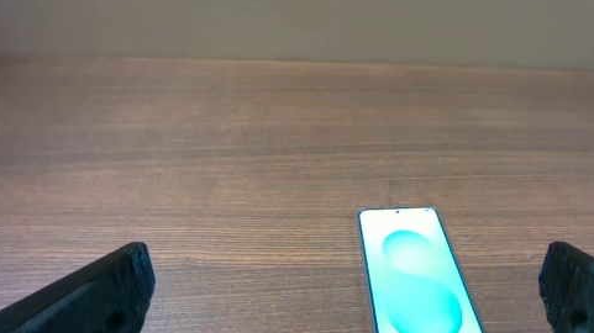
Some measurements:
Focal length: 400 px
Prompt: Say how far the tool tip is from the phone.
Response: 20.2cm

